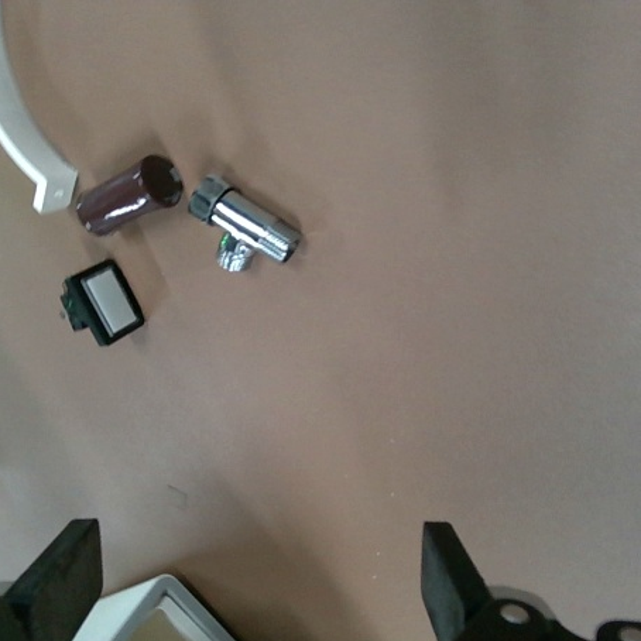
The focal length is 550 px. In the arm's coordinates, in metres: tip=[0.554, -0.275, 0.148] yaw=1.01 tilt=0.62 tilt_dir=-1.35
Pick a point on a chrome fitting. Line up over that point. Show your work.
Chrome fitting: pixel (250, 228)
Where the gripper would land: (408, 331)
Error right in the image ~ -0.081 m
Error up in the image ~ 0.050 m
Image right, in the arm's axes = (cos(yaw), sin(yaw)) = (cos(1.01), sin(1.01)) = (0.532, 0.847)
Image up, in the arm's axes = (-sin(yaw), cos(yaw)) = (-0.847, 0.532)
Move = error right * image right + error up * image up = -0.081 * (0.532, 0.847) + 0.050 * (-0.847, 0.532) = (-0.085, -0.042) m
Target = tip + move = (0.554, -0.275) + (-0.085, -0.042) = (0.469, -0.317) m
Length of the move = sqrt((-0.085)**2 + (-0.042)**2) = 0.095 m
Already lined up (within 0.02 m)? 0.095 >= 0.02, so no
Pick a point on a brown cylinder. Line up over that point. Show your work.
Brown cylinder: pixel (129, 194)
Where the gripper would land: (408, 331)
Error right in the image ~ -0.151 m
Error up in the image ~ 0.063 m
Image right, in the arm's axes = (cos(yaw), sin(yaw)) = (cos(1.01), sin(1.01)) = (0.532, 0.847)
Image up, in the arm's axes = (-sin(yaw), cos(yaw)) = (-0.847, 0.532)
Move = error right * image right + error up * image up = -0.151 * (0.532, 0.847) + 0.063 * (-0.847, 0.532) = (-0.134, -0.094) m
Target = tip + move = (0.554, -0.275) + (-0.134, -0.094) = (0.420, -0.369) m
Length of the move = sqrt((-0.134)**2 + (-0.094)**2) = 0.164 m
Already lined up (within 0.02 m)? 0.164 >= 0.02, so no
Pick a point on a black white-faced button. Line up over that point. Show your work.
Black white-faced button: pixel (102, 305)
Where the gripper would land: (408, 331)
Error right in the image ~ -0.195 m
Error up in the image ~ -0.014 m, ignoring height (the point only appears above the landing spot because of the viewpoint)
Image right, in the arm's axes = (cos(yaw), sin(yaw)) = (cos(1.01), sin(1.01)) = (0.532, 0.847)
Image up, in the arm's axes = (-sin(yaw), cos(yaw)) = (-0.847, 0.532)
Move = error right * image right + error up * image up = -0.195 * (0.532, 0.847) + (-0.014) * (-0.847, 0.532) = (-0.092, -0.173) m
Target = tip + move = (0.554, -0.275) + (-0.092, -0.173) = (0.462, -0.448) m
Length of the move = sqrt((-0.092)**2 + (-0.173)**2) = 0.196 m
Already lined up (within 0.02 m)? 0.196 >= 0.02, so no
